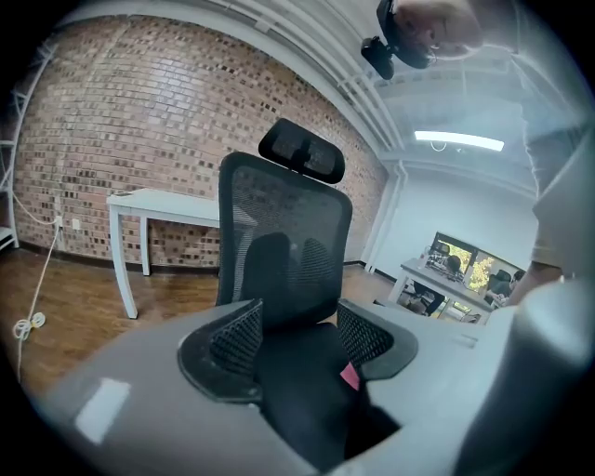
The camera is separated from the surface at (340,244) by 53.3 cm.
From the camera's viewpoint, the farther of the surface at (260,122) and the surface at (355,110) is the surface at (355,110).
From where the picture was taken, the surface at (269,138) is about 38.4 cm away.
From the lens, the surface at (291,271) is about 42.5 cm away.
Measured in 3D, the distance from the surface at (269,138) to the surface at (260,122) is 104.0 cm.
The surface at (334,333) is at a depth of 48.6 cm.
